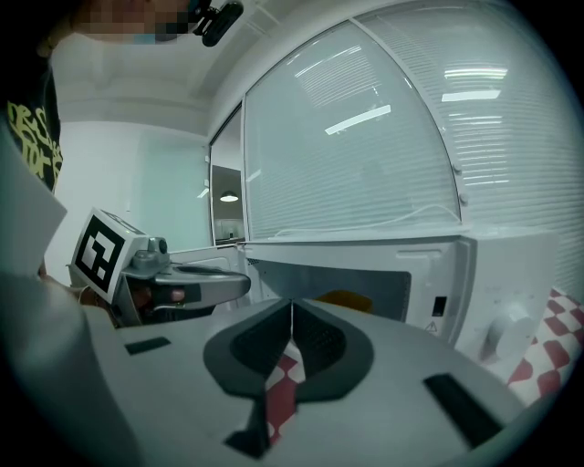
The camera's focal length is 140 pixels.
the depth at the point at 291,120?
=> Around 63.2 cm.
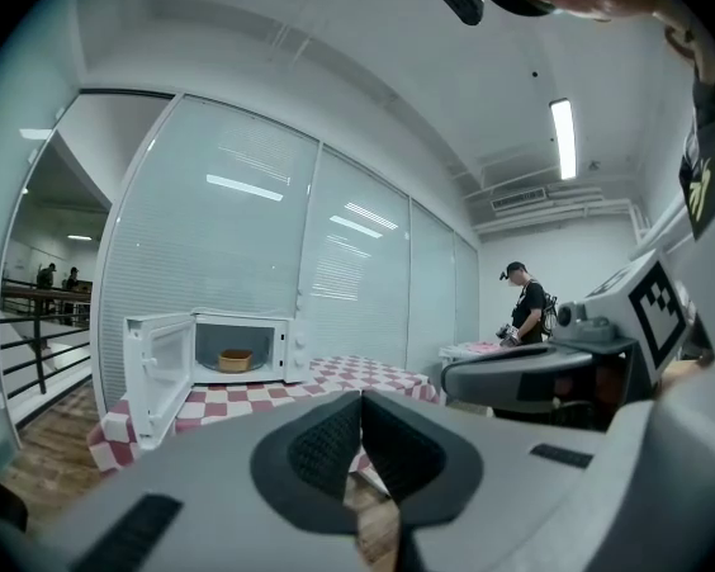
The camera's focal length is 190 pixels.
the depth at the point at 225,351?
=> Around 65.7 cm.
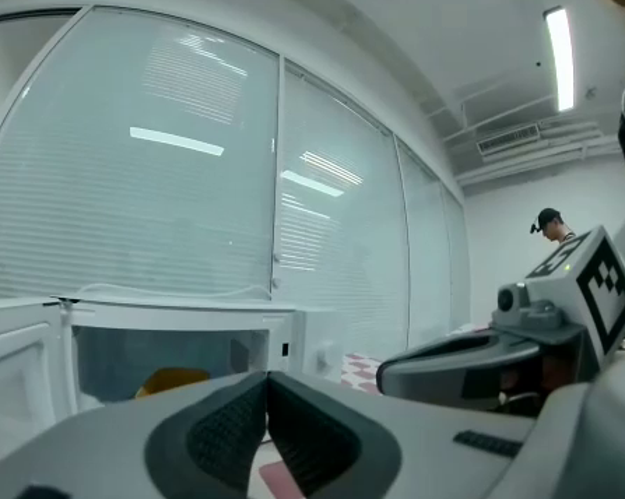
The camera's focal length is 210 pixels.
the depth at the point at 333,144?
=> Around 113.3 cm.
